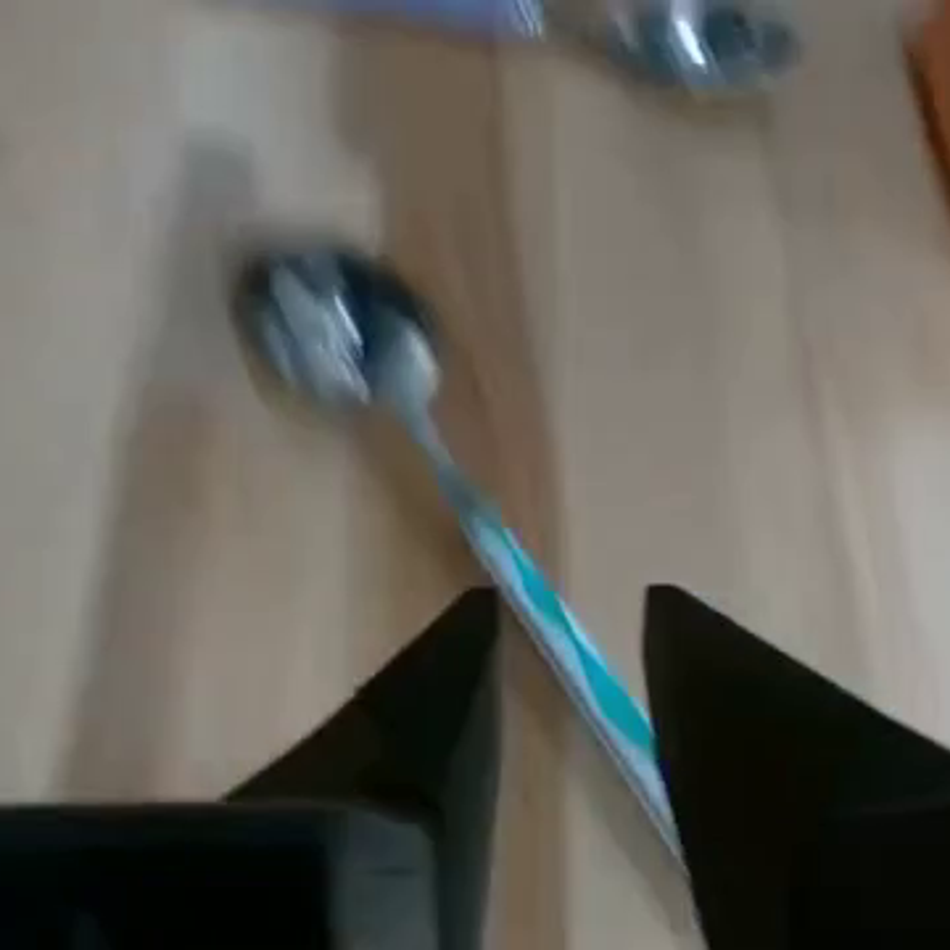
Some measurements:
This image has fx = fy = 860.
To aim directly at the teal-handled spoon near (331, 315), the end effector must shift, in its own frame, up.
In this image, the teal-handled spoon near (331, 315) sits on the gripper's left.
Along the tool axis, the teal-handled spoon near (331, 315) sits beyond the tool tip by 8.3 centimetres.
